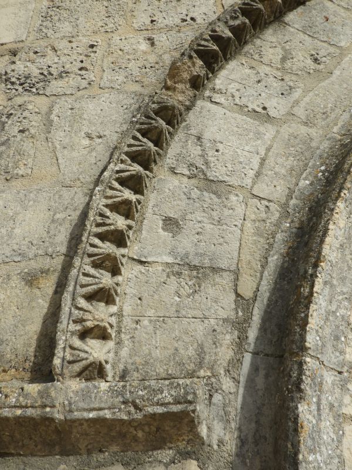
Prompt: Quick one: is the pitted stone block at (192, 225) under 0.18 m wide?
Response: nope

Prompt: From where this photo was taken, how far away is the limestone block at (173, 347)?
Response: around 1.75 m

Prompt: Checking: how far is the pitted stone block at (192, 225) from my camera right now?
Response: around 1.95 m

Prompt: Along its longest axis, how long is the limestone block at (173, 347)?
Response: around 0.29 m

